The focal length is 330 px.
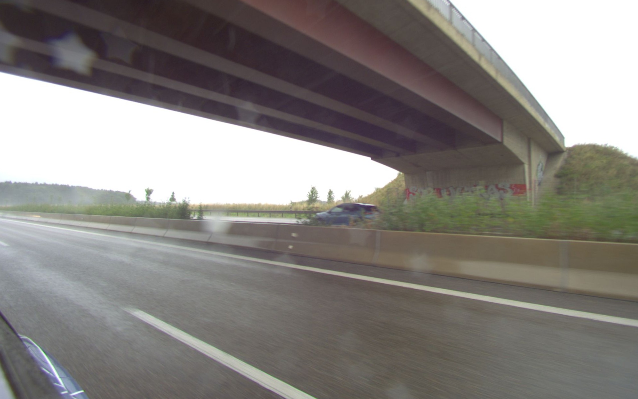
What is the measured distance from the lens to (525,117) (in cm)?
2166

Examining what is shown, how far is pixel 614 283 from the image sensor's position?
5078mm

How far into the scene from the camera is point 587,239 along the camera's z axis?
5.94m

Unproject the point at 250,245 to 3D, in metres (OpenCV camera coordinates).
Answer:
(-2.17, 1.41, 10.53)

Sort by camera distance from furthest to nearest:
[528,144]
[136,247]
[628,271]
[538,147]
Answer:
[538,147] > [528,144] > [136,247] > [628,271]

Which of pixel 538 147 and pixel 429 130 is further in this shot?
pixel 538 147

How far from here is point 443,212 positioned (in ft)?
25.2

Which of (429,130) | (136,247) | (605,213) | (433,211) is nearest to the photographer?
(605,213)

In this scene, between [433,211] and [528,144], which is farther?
[528,144]

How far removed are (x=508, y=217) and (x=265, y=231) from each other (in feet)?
21.4

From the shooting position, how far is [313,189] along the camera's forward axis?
58470 millimetres

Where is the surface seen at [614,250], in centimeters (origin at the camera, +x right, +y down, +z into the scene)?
(453, 76, 518)

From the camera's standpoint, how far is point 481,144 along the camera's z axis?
22.4m

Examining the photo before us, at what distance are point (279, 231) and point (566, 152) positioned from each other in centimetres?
3261

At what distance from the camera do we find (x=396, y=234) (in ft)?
24.8

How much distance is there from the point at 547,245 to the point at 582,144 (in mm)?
32444

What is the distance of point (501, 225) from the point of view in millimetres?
7084

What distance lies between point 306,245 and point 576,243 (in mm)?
5824

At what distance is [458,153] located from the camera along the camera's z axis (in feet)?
79.1

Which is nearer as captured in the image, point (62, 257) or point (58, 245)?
point (62, 257)

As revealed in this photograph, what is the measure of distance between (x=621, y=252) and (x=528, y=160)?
80.9 feet

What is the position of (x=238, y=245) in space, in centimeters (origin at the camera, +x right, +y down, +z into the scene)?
(-266, 148, 1090)

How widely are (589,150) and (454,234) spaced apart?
105 ft
